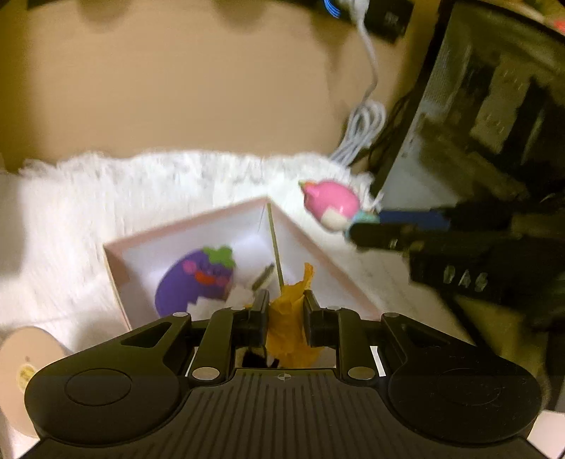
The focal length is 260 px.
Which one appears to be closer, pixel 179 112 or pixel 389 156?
pixel 179 112

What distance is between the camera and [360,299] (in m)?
0.240

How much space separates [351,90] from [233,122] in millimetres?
193

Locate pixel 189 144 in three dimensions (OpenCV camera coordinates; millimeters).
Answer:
(-122, -117, 311)

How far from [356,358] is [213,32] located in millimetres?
321

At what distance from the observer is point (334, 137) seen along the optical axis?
1.357 feet

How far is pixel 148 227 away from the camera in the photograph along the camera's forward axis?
0.269 m

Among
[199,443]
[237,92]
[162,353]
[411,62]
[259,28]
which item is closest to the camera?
[199,443]

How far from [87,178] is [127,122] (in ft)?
0.262

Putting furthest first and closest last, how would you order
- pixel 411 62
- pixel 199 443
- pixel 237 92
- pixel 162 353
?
pixel 411 62 → pixel 237 92 → pixel 162 353 → pixel 199 443

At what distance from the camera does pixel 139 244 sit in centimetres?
22.7

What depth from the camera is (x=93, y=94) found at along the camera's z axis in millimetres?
204

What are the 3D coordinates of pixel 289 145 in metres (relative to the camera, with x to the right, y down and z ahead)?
(0.007, -0.136, 0.387)

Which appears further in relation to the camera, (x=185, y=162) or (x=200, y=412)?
(x=185, y=162)

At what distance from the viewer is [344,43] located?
294 millimetres

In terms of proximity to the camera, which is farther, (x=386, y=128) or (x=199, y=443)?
(x=386, y=128)

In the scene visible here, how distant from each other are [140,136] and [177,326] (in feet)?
0.914

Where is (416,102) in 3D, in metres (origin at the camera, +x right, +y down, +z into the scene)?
(0.200, -0.202, 0.328)

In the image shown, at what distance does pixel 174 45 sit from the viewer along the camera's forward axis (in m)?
0.215

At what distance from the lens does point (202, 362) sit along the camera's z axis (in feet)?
0.209

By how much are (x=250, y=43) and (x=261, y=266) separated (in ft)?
0.891

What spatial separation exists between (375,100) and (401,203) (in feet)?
0.606

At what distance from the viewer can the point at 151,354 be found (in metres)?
0.064
